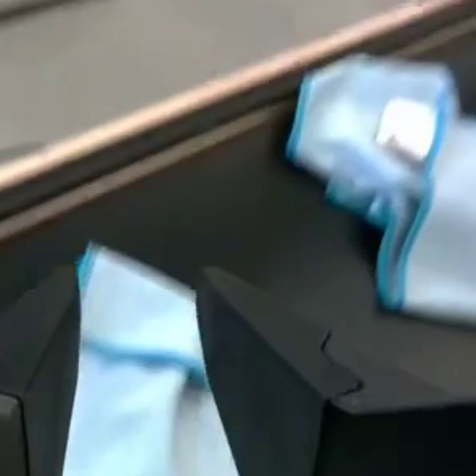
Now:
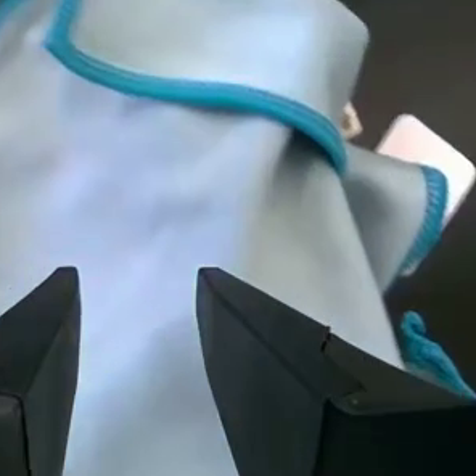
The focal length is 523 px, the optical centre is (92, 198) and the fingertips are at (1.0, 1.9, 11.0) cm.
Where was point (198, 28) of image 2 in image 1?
[139, 316]
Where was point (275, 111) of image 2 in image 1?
[181, 361]
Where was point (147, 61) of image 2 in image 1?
[118, 335]
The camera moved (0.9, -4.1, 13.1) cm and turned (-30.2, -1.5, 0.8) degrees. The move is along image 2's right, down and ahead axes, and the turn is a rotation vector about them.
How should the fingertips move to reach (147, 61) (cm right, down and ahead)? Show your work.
Match in image 1: (118, 335)
Lens distortion: small, but the shift is too small to rely on once the turn is undone
Estimated depth ≈ 15.8 cm
Right of the camera = (x - centre x) × depth / focal length = (147 - 92) × 15.8 / 523 = 1.7 cm
Down from the camera = (y - centre y) × depth / focal length = (61 - 198) × 15.8 / 523 = -4.1 cm
From the fingertips = (right, down, depth) - fingertips = (1.7, -4.1, 15.8) - (1.0, 1.9, 11.0) = (0.7, -6.0, 4.8) cm
Would closing now pinch that exact spot? no
